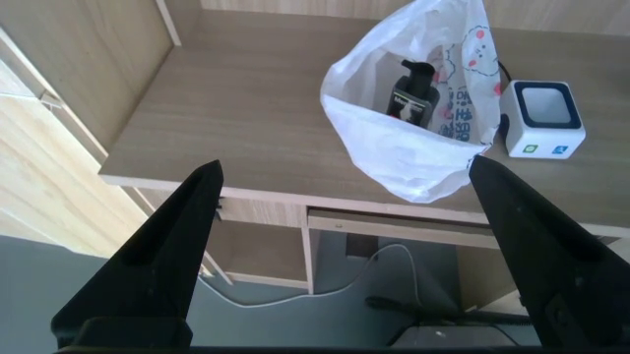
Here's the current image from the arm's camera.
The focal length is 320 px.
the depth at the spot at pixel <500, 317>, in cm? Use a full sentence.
The distance from the camera to the spot at pixel <500, 317> is 102.6 centimeters.
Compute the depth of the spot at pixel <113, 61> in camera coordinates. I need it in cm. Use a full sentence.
The distance between the lens and the spot at pixel <113, 61> is 52.6 centimeters.
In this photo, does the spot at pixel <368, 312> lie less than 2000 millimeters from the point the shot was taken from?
Yes.
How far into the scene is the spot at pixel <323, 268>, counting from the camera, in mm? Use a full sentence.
The estimated depth of the spot at pixel <323, 268> from the camera is 1125 millimeters.
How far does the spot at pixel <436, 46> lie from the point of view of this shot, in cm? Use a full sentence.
The depth of the spot at pixel <436, 46> is 57.3 centimeters.
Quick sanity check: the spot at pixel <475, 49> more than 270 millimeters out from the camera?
Yes.
